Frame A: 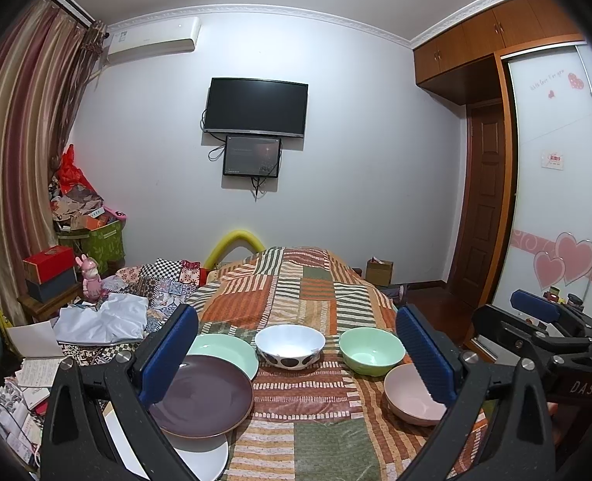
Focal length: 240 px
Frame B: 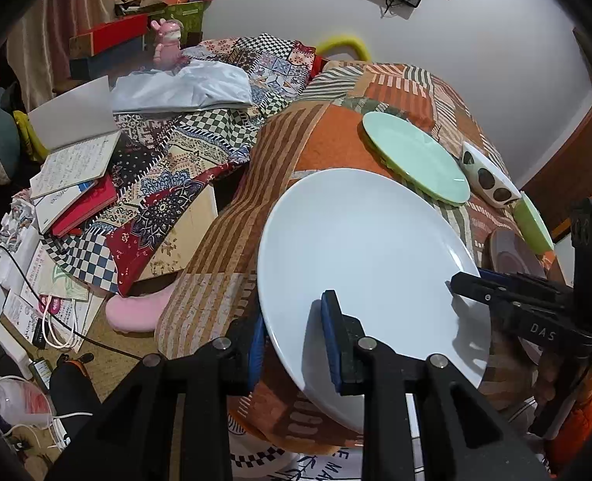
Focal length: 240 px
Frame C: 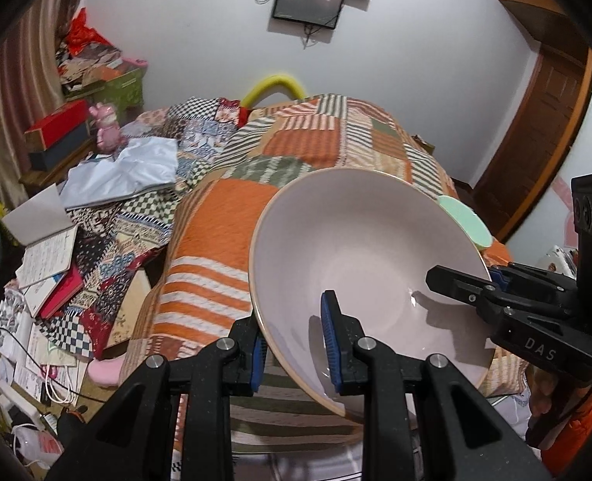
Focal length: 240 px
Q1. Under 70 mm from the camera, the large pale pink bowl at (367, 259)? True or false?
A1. False.

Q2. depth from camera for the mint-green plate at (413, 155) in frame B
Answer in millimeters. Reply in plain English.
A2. About 289 mm from the camera.

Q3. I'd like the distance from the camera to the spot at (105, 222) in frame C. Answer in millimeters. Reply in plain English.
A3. 460 mm, roughly.

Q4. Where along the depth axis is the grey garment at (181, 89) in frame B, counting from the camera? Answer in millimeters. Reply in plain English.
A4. The depth is 437 mm.

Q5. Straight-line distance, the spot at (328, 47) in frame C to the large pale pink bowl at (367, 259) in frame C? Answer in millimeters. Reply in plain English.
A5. Looks like 1608 mm.

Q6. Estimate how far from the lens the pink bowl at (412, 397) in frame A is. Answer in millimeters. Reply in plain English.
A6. 322 mm or so.

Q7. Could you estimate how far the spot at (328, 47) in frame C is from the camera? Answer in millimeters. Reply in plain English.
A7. Close to 1157 mm.

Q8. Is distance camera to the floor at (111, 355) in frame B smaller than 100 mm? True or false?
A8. False.

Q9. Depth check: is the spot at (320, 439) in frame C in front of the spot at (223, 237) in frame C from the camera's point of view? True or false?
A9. True.

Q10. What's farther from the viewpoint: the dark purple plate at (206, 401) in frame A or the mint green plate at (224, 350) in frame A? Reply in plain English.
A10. The mint green plate is further away.

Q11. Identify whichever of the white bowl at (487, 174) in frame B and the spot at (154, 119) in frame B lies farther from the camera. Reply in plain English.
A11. The spot at (154, 119) in frame B is farther.

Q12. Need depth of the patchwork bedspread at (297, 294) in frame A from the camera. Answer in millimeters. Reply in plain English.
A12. That's 749 mm.

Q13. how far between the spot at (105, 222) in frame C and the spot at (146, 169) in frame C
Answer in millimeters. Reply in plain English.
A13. Estimated: 183 mm.

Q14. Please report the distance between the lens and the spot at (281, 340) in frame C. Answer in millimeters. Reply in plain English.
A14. 87 mm from the camera.

